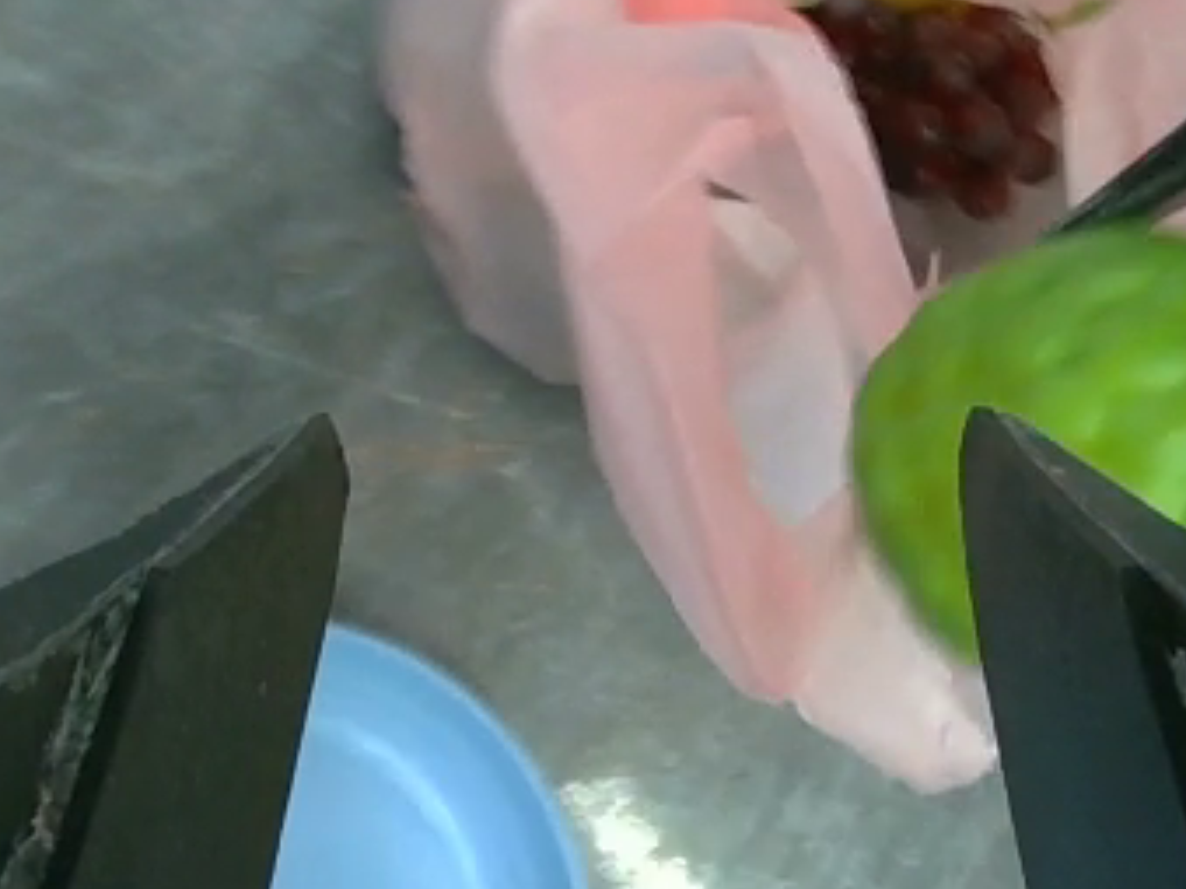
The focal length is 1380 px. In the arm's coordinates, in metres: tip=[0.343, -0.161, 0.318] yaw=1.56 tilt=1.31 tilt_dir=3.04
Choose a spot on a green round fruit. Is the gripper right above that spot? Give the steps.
Green round fruit: at (1145, 344)
Going straight down, the gripper lands at: (350, 719)
Offset right in the picture ≈ 0.071 m
Offset up in the picture ≈ 0.022 m
Picture right, in the arm's axes = (cos(yaw), sin(yaw)) = (cos(1.56), sin(1.56)) = (0.011, 1.000)
Picture up, in the arm's axes = (-sin(yaw), cos(yaw)) = (-1.000, 0.011)
Move = offset right * picture right + offset up * picture up = 0.071 * (0.011, 1.000) + 0.022 * (-1.000, 0.011) = (-0.021, 0.071) m
New position = tip + move = (0.343, -0.161) + (-0.021, 0.071) = (0.322, -0.090) m
Length of the move = sqrt((-0.021)^2 + 0.071^2) = 0.074 m
Lined up (within 0.02 m)? 0.074 >= 0.02, so no
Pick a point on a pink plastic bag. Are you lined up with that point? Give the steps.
Pink plastic bag: at (662, 222)
Going straight down, the gripper lands at: (350, 719)
Offset right in the picture ≈ 0.055 m
Offset up in the picture ≈ 0.112 m
Picture right, in the arm's axes = (cos(yaw), sin(yaw)) = (cos(1.56), sin(1.56)) = (0.011, 1.000)
Picture up, in the arm's axes = (-sin(yaw), cos(yaw)) = (-1.000, 0.011)
Move = offset right * picture right + offset up * picture up = 0.055 * (0.011, 1.000) + 0.112 * (-1.000, 0.011) = (-0.111, 0.056) m
New position = tip + move = (0.343, -0.161) + (-0.111, 0.056) = (0.232, -0.105) m
Length of the move = sqrt((-0.111)^2 + 0.056^2) = 0.124 m
Lined up (within 0.02 m)? 0.124 >= 0.02, so no
